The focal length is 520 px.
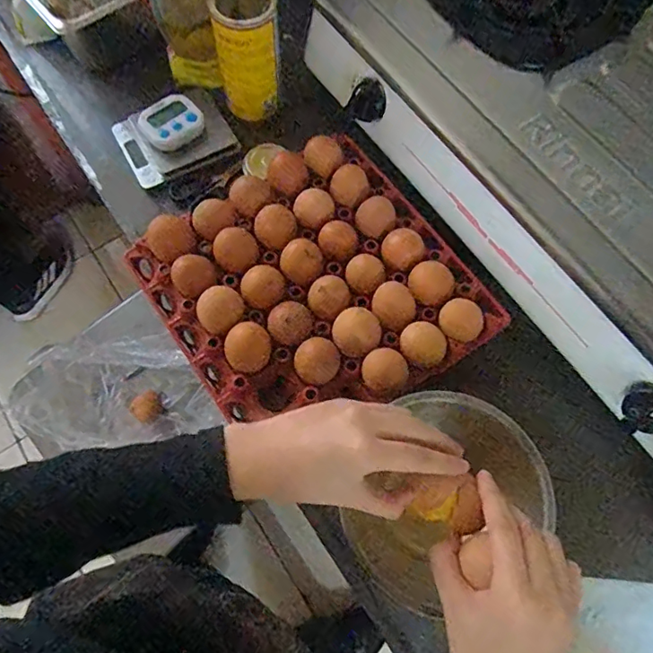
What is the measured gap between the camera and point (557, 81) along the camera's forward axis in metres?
0.541

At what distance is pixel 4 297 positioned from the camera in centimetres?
142.5

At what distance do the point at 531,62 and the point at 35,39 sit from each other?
628 mm

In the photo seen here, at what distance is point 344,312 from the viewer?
48.8 centimetres

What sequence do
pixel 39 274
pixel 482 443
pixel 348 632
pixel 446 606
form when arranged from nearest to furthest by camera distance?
1. pixel 446 606
2. pixel 482 443
3. pixel 348 632
4. pixel 39 274

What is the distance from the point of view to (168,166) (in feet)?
2.014

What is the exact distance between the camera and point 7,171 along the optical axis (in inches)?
53.32

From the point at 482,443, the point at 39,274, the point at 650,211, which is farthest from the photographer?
the point at 39,274

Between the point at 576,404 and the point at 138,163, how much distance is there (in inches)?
21.72

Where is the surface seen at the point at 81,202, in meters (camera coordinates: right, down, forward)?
(-0.699, -0.354, 1.490)

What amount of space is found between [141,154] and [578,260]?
494 millimetres

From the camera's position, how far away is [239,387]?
48.6 cm

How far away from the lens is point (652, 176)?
49.1cm

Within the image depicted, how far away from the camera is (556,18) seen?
1.876 ft

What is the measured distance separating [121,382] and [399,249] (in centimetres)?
55.0

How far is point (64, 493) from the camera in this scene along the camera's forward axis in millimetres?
351

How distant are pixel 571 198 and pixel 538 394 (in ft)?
0.648

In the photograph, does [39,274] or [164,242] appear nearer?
[164,242]

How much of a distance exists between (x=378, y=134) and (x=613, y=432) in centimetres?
39.7

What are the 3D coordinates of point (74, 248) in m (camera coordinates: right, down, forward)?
(-0.721, -0.222, 1.495)

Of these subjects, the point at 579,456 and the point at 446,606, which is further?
the point at 579,456

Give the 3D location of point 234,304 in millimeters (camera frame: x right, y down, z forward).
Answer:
(-87, -21, 496)

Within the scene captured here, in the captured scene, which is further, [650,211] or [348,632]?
[348,632]
